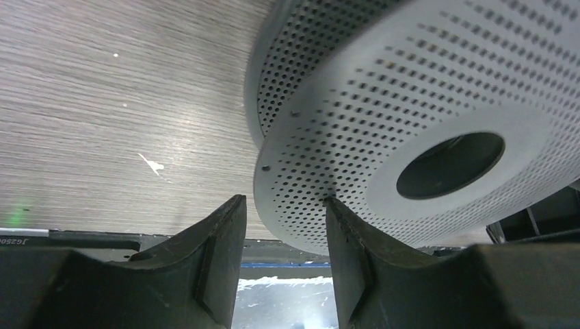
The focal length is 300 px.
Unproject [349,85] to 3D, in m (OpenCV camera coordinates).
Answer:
(0.020, -0.027, 0.098)

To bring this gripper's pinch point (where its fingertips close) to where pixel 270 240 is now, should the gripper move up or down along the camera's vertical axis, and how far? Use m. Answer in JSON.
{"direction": "down", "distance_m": 0.063}

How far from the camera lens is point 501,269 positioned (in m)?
0.033

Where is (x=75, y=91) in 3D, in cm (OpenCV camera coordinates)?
(-11.1, -3.9, 15.1)

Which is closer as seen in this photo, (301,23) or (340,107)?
(340,107)

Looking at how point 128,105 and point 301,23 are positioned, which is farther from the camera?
point 128,105

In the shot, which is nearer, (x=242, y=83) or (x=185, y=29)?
(x=185, y=29)

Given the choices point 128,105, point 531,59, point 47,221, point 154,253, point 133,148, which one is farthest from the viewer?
point 47,221

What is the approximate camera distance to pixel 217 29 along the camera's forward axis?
14.0 centimetres

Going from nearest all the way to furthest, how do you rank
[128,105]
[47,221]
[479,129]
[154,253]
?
[154,253] → [479,129] → [128,105] → [47,221]

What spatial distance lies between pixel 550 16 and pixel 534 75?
0.90 inches

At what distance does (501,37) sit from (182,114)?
0.154 metres

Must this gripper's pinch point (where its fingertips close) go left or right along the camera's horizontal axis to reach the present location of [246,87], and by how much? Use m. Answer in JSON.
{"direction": "left", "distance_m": 0.022}

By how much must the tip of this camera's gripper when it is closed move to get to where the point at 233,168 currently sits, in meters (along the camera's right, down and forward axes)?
(-0.039, -0.016, 0.071)

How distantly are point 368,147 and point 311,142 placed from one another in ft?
0.081

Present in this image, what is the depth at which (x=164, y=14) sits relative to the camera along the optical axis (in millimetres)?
131

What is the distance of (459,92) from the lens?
10.6 centimetres

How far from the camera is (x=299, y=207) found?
0.492 ft

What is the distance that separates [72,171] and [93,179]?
0.044 ft

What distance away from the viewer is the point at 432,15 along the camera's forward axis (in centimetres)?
8.2

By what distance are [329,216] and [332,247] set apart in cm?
1.4

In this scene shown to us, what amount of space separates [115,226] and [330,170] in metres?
0.214

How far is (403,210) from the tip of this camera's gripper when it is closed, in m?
0.072

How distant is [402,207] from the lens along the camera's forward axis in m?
0.168

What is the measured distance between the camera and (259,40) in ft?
0.477

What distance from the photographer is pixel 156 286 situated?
0.049m

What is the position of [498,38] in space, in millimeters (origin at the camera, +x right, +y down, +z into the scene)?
(65, -40, 91)
